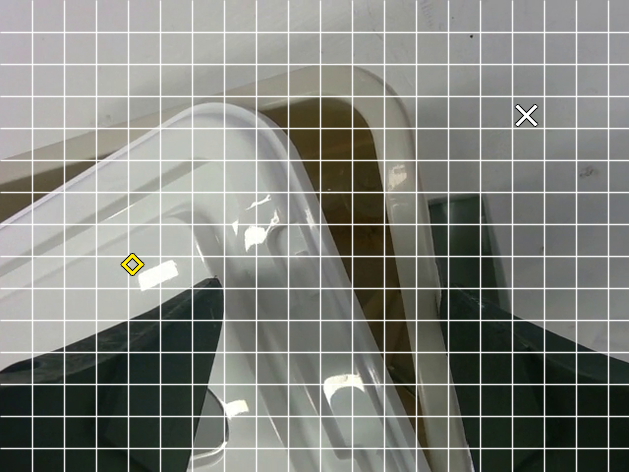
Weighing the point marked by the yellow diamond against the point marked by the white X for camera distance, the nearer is the point marked by the yellow diamond.
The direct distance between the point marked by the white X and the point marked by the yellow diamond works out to 9 inches.
